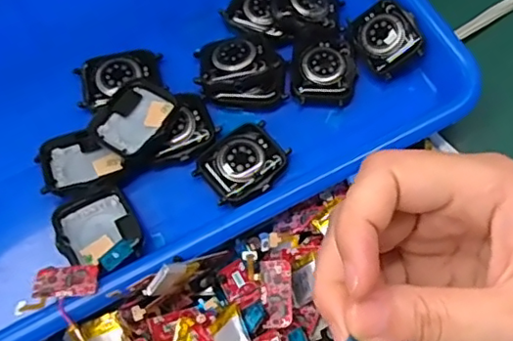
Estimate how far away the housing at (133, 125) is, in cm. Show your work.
Endpoints: (155, 85), (113, 151)
Actual size ~ 4.2 cm
Size in pixels = sqrt((155 - 113)**2 + (151 - 85)**2) = 78 px
Focal length ~ 590 px
Depth = focal length * actual size / size in pixels = 590 * 4.2 / 78 = 31.8 cm
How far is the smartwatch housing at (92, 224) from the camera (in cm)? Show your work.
Endpoints: (56, 248), (138, 218)
Actual size ~ 4.3 cm
Size in pixels = sqrt((138 - 56)**2 + (248 - 218)**2) = 87 px
Depth = focal length * actual size / size in pixels = 590 * 4.3 / 87 = 29.2 cm
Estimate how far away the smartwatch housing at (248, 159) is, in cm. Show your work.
Endpoints: (220, 204), (287, 150)
Actual size ~ 4.5 cm
Size in pixels = sqrt((287 - 220)**2 + (204 - 150)**2) = 86 px
Depth = focal length * actual size / size in pixels = 590 * 4.5 / 86 = 30.9 cm
